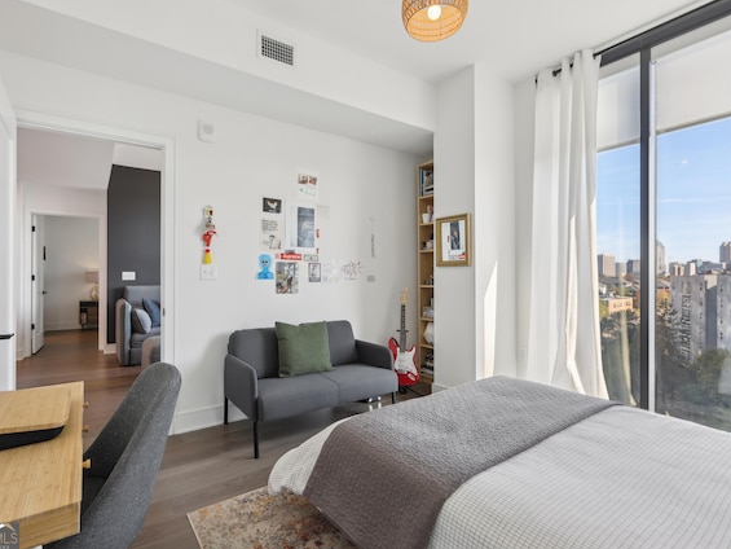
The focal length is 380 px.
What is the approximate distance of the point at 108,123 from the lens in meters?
2.56

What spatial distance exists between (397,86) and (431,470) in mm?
3112

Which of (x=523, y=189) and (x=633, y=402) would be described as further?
(x=523, y=189)

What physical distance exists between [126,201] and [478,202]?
4998 mm

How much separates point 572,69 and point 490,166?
38.1 inches

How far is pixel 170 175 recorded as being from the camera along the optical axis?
2.79m

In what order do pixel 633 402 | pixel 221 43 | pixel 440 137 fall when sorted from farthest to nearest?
pixel 440 137
pixel 633 402
pixel 221 43

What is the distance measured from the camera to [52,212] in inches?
224

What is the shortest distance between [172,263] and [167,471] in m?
1.41

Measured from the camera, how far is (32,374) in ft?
14.0

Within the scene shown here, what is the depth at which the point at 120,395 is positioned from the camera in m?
3.58

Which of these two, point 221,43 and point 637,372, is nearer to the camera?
point 221,43

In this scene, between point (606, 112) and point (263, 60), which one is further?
point (606, 112)

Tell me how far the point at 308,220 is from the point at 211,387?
1.65 meters

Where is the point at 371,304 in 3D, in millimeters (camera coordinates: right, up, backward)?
(61, -316, -3987)

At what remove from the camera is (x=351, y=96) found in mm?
3069

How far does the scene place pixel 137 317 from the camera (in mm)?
4730

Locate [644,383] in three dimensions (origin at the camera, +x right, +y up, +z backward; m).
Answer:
(2.07, -0.81, -2.92)

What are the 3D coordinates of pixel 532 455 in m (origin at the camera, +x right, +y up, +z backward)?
(0.63, -0.68, -1.46)

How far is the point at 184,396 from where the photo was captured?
2.87 metres

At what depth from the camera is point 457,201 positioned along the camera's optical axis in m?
3.51

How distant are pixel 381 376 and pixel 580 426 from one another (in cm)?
162

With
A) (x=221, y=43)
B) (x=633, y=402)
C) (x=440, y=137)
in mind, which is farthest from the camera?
(x=440, y=137)
